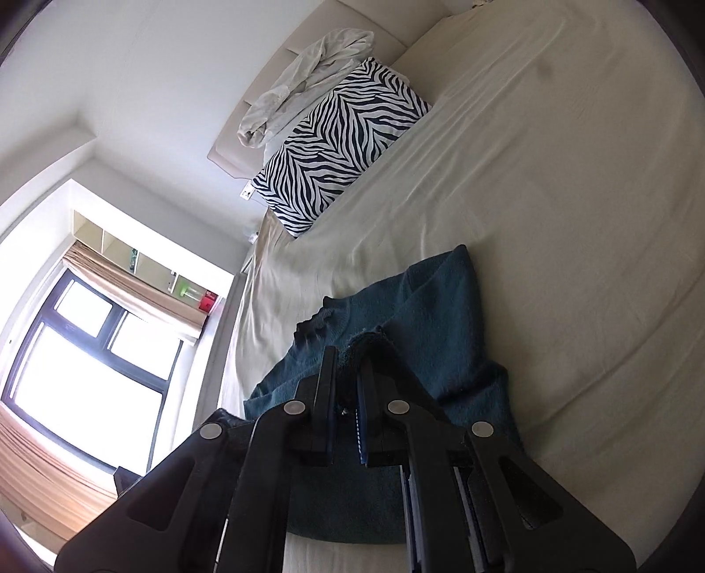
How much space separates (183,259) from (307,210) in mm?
1541

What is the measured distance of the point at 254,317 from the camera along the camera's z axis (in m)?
0.771

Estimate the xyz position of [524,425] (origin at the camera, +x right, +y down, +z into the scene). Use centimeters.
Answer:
(12.7, 10.1, 14.3)

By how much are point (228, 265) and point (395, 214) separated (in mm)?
1828

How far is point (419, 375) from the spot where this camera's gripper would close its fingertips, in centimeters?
13.5

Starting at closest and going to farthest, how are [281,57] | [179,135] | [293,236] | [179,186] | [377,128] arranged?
[377,128], [293,236], [281,57], [179,135], [179,186]

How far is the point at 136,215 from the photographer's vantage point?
5.117 ft

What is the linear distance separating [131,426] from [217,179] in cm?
204.1

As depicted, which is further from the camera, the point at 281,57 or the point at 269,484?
the point at 281,57

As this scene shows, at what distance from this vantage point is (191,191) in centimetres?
179.8

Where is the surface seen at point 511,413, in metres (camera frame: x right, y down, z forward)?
(0.122, 0.095, 0.157)

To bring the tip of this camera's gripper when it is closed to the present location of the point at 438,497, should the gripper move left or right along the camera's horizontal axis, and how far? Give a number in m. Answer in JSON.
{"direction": "right", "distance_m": 0.019}

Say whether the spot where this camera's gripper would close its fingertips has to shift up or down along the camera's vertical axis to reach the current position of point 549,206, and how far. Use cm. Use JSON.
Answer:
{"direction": "up", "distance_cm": 11.1}

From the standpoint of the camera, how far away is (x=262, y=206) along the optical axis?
1.948 meters

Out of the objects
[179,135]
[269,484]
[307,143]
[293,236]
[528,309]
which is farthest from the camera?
[179,135]

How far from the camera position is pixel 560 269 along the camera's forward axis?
17.1 cm

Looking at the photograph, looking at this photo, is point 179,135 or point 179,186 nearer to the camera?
point 179,135

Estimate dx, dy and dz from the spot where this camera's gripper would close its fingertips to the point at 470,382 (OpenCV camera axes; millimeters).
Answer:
(96, 41, 57)

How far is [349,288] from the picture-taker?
425mm

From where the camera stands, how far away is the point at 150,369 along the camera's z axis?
1.792 metres

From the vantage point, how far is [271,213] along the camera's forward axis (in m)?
1.479

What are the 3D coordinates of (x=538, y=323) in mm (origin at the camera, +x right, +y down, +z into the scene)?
(151, 31, 173)

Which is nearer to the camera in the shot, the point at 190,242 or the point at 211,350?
the point at 211,350

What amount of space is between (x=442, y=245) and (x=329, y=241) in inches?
12.79

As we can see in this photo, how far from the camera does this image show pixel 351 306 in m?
0.388

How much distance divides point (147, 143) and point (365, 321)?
7.180 feet

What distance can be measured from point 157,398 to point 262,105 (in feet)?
7.309
